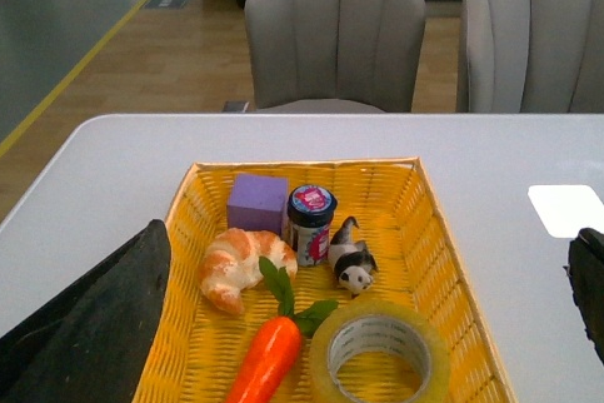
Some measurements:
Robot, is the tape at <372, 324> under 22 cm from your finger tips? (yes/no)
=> No.
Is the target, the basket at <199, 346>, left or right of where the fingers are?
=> Left.
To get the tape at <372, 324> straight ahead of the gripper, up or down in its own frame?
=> Down.
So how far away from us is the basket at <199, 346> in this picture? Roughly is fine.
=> Approx. 45 cm.
